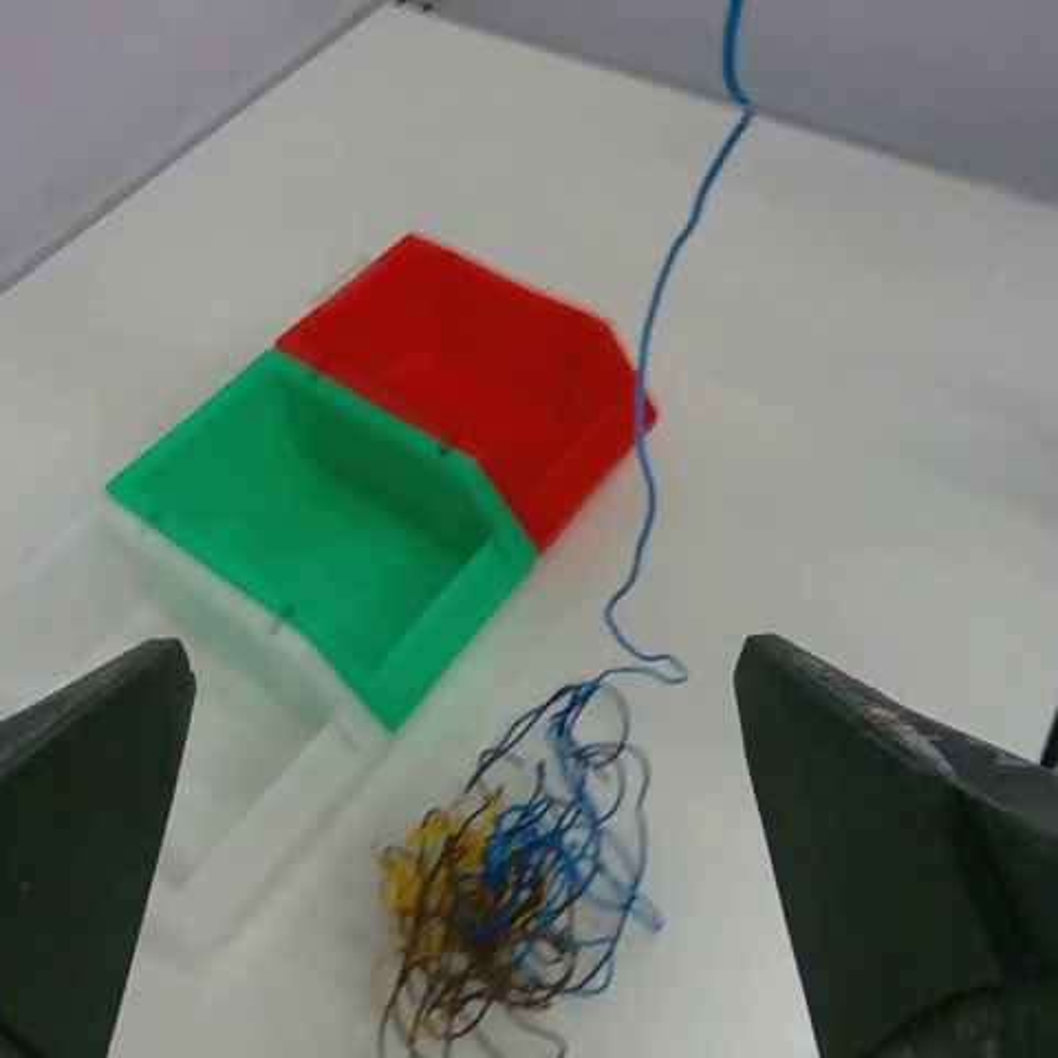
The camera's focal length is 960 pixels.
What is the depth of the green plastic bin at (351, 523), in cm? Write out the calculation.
Actual size ≈ 18.2 cm
Opposite edges: (206, 406), (475, 633)
Size in pixels = √((475 − 206)² + (633 − 406)²) = 352 px
Depth = focal length × actual size ÷ size in pixels = 960 × 18.2 ÷ 352 = 49.6 cm
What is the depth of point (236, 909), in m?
0.403
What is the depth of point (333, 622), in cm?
50.4
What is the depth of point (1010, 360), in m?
0.599
